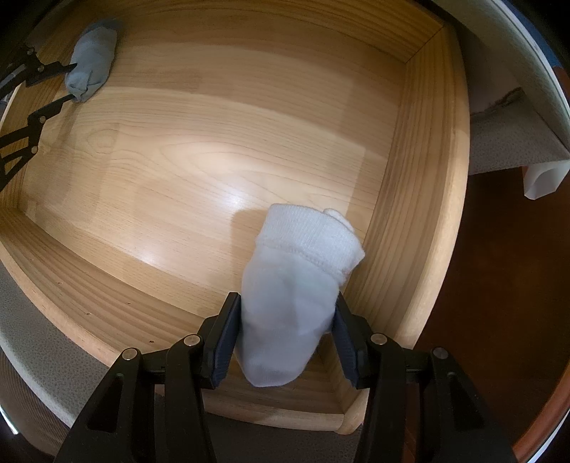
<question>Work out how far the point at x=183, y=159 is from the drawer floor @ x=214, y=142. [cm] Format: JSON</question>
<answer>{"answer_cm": 2.3}</answer>
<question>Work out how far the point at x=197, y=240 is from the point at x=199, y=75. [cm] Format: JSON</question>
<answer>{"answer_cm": 12.2}</answer>
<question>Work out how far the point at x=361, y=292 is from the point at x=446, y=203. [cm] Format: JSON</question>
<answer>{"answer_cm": 7.3}</answer>
